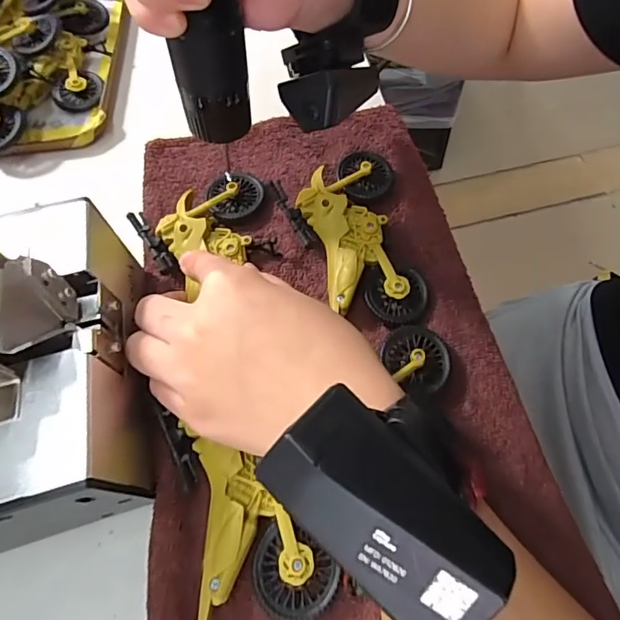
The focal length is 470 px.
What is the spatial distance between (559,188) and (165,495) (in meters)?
1.23

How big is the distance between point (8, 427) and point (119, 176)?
0.660 ft

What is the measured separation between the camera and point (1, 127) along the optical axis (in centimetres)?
32.2

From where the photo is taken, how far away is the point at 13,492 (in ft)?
0.58

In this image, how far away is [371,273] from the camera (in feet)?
0.90

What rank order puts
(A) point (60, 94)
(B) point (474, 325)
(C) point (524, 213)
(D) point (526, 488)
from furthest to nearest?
(C) point (524, 213)
(A) point (60, 94)
(B) point (474, 325)
(D) point (526, 488)

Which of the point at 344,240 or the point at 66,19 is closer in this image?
the point at 344,240

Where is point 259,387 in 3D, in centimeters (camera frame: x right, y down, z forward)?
(-1.8, 2.8, 19.3)

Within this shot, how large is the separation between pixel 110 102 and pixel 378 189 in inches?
8.54

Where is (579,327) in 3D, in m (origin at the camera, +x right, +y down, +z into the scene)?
(0.235, 0.013, 0.392)

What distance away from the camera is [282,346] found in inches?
7.62

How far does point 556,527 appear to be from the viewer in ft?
0.74

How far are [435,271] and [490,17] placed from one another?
0.17 meters

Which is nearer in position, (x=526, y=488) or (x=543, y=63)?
(x=526, y=488)

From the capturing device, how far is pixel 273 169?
0.31m

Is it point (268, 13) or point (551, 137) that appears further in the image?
point (551, 137)

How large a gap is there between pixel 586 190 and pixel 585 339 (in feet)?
3.18

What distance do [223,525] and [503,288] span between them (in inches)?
43.50

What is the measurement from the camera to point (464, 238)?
45.66 inches

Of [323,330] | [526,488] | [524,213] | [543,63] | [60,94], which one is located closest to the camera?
[323,330]

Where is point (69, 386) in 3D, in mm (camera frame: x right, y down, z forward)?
(-87, 25, 189)

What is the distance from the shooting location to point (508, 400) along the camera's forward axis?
248mm

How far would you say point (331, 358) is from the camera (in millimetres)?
192
